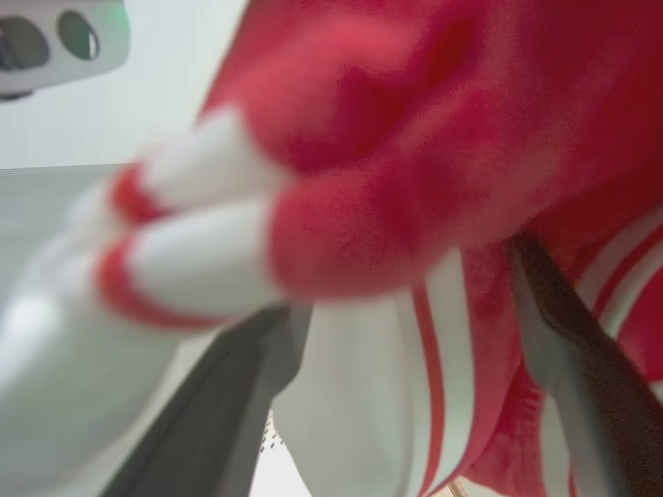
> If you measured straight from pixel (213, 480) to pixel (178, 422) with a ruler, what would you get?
approx 0.009 m
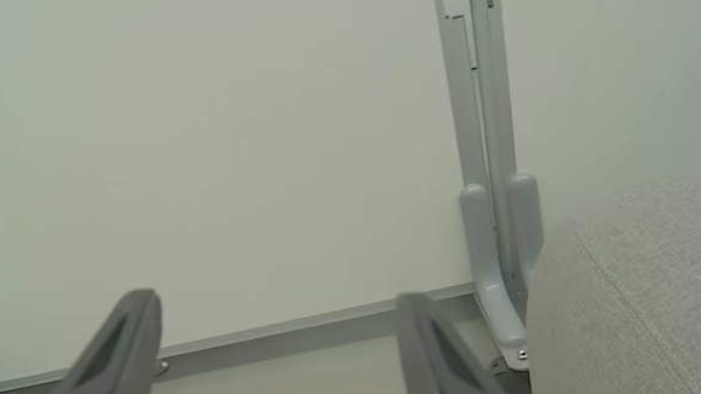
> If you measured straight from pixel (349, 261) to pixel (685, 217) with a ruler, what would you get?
approx 0.527 m
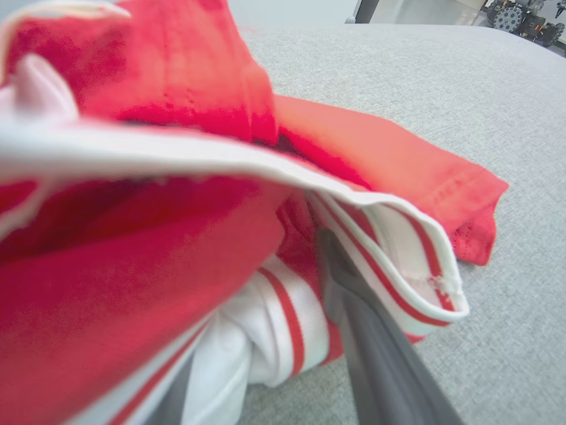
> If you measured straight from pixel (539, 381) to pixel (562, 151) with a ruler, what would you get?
approx 0.239 m
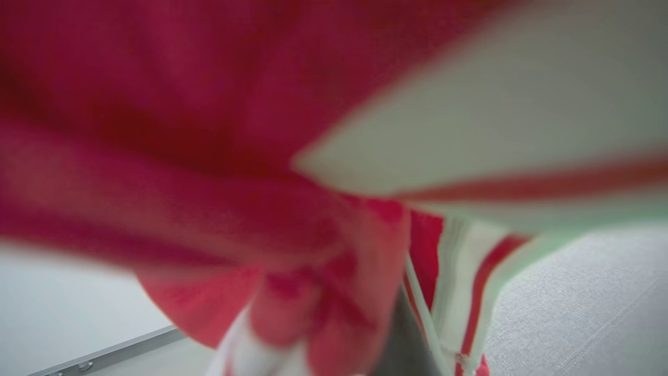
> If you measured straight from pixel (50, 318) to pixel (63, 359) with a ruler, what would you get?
approx 0.147 m
